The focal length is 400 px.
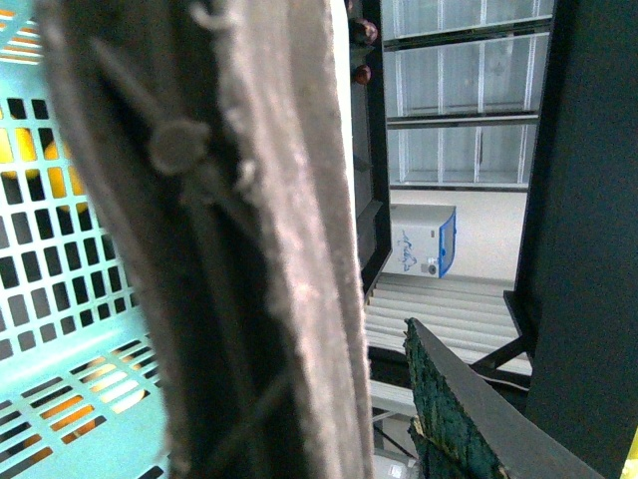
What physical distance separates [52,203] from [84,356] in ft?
0.409

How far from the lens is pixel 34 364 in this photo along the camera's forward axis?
0.949ft

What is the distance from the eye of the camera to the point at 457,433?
2.83 inches

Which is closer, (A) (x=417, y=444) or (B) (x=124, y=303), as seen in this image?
(A) (x=417, y=444)

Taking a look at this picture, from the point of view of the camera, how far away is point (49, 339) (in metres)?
0.295

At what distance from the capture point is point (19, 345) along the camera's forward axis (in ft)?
0.920

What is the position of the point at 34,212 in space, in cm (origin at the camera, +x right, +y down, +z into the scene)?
(-19.7, -2.2, 27.3)

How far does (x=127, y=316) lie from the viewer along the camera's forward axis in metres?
0.338

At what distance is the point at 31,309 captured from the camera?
0.283m

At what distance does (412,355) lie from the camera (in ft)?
0.294

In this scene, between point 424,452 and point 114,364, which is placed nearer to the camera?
point 424,452

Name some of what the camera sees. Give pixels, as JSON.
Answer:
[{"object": "basket handle", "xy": [250, 240]}]

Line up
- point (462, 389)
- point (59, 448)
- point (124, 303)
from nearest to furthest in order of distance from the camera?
1. point (462, 389)
2. point (59, 448)
3. point (124, 303)

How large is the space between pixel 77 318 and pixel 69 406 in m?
0.066

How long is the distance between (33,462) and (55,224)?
0.155 meters

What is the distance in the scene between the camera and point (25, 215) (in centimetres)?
27.0

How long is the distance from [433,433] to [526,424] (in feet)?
0.071

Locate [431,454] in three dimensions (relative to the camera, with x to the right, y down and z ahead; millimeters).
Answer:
(24, 44, 82)
